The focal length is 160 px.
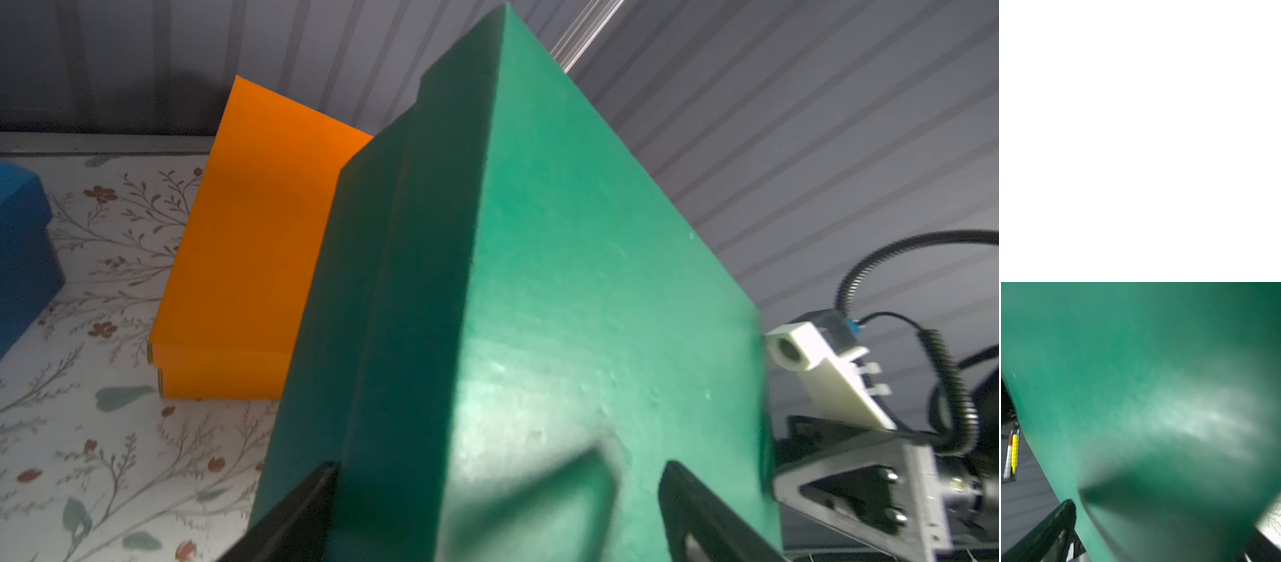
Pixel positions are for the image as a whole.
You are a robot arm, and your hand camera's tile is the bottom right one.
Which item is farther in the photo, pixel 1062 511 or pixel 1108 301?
pixel 1062 511

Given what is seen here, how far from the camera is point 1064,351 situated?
58 millimetres

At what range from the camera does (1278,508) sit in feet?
0.769

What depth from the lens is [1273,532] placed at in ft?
0.790

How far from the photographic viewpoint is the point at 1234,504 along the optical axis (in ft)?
0.166

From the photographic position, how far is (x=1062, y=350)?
0.194 ft

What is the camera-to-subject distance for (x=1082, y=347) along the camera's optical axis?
51 mm

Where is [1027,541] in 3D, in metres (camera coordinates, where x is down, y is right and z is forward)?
(0.045, -0.046, 0.066)

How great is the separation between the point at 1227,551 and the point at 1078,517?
126 mm

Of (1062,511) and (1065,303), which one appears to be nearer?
(1065,303)

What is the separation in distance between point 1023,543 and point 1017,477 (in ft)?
2.404

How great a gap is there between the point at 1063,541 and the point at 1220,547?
7.7cm

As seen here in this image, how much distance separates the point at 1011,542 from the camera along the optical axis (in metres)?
0.612

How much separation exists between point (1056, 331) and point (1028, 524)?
82.8cm

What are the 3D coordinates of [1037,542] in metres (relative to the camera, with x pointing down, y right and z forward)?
(0.046, -0.042, 0.067)

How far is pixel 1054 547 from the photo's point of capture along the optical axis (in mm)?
82
